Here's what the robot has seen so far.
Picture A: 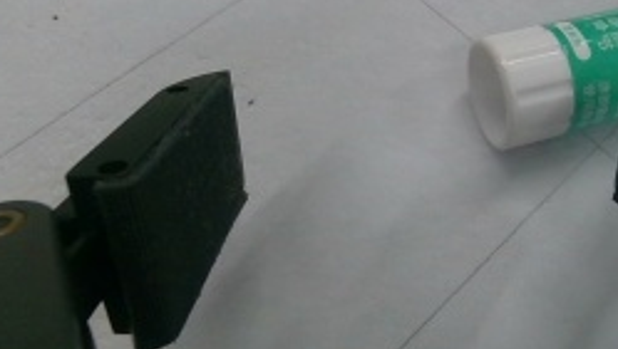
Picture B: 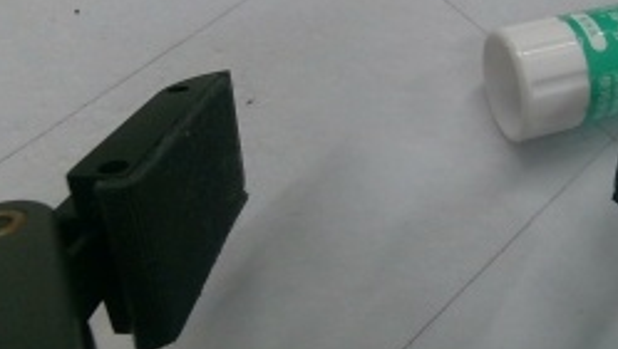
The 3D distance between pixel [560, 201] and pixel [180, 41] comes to 10.2 cm.
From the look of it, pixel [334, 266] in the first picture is 11.6 cm from the camera.
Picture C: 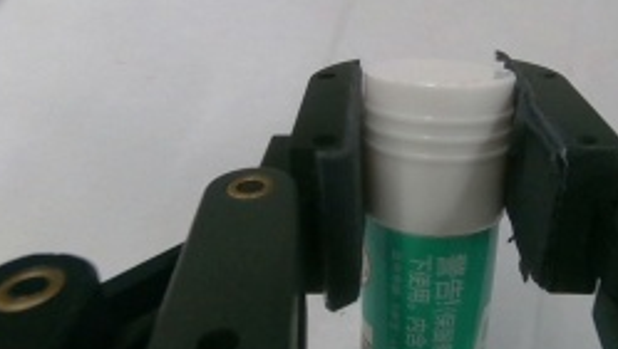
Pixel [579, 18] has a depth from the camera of 20.4 cm.
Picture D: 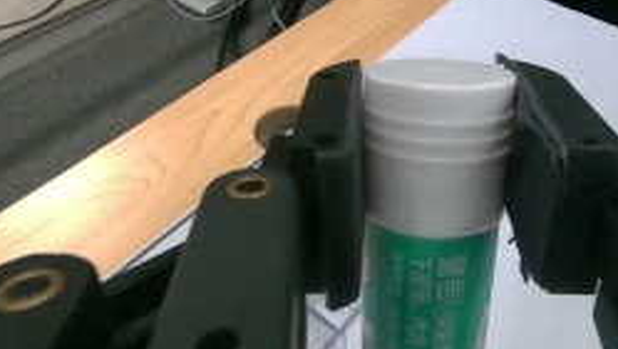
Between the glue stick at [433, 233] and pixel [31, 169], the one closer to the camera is the glue stick at [433, 233].
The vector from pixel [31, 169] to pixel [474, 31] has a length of 107.0 cm.
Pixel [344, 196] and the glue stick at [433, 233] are 2.4 cm apart.
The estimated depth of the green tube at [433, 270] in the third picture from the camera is 9.5 cm.
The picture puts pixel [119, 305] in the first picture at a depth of 8.1 cm.
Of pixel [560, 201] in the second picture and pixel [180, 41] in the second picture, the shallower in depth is pixel [560, 201] in the second picture.
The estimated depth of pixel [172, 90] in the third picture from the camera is 21.6 cm.
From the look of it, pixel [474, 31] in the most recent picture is 41.7 cm from the camera.
